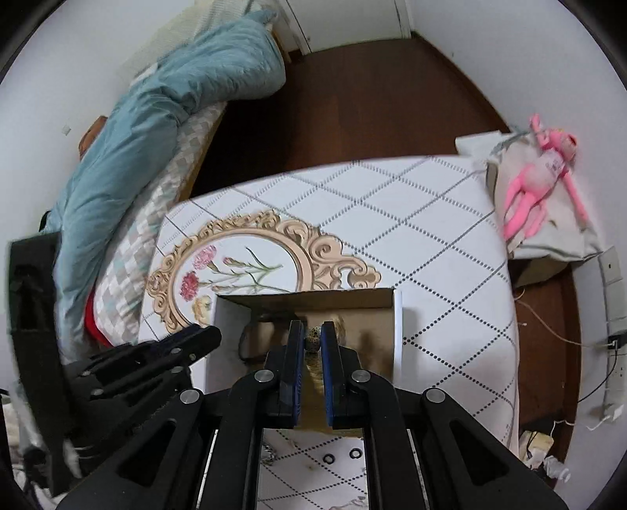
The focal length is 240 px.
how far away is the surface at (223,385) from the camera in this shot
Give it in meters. 0.219 m
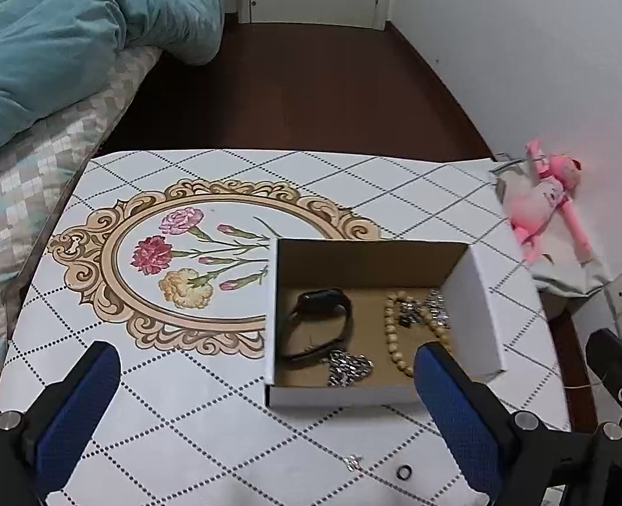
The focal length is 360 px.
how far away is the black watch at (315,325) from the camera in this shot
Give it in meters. 0.311 m
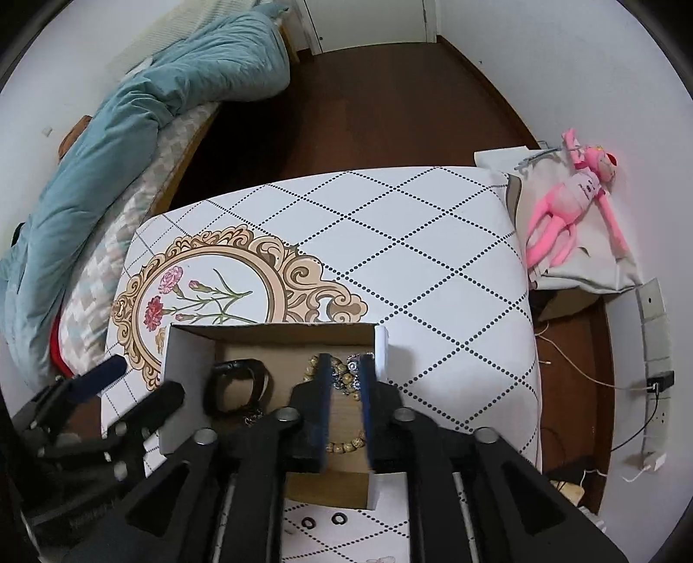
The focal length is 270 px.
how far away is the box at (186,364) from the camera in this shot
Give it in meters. 0.204 m
